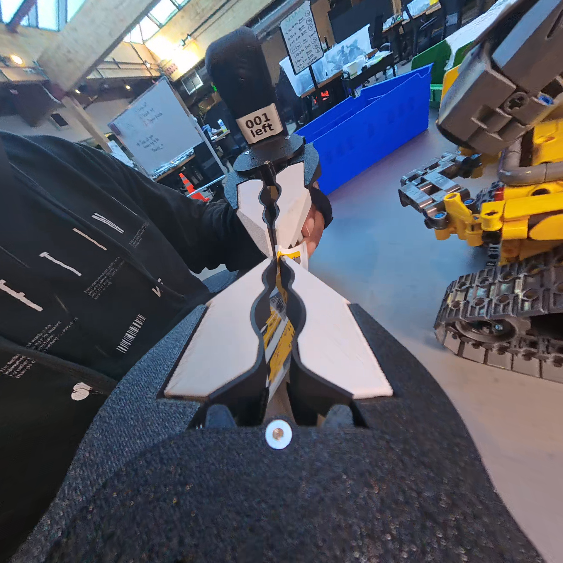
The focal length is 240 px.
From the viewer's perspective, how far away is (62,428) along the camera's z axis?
177 millimetres

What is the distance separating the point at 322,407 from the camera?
72mm

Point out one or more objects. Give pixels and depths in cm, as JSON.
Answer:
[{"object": "blue bin", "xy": [374, 127], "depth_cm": 44.3}, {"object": "grey bench", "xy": [381, 274], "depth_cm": 25.9}, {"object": "thin printed sheet", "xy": [279, 335], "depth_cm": 15.3}]

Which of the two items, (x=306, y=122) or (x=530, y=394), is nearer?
(x=530, y=394)

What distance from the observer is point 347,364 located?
7.2 centimetres

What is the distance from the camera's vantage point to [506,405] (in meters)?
0.138

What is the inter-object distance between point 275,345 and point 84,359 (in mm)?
175

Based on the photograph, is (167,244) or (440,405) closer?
(440,405)

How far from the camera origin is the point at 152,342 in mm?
254

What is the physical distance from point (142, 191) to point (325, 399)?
0.409 metres

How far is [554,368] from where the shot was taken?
0.137 m

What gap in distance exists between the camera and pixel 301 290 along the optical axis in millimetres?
104

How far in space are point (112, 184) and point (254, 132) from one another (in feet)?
0.716

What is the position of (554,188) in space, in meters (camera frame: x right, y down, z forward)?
(0.117, -0.040, 0.101)

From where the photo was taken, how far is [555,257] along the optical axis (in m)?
0.113

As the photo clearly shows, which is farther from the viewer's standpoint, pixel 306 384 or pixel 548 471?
pixel 548 471

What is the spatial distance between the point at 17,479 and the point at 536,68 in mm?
355

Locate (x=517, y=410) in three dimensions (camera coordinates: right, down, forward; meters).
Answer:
(0.134, 0.074, 0.134)
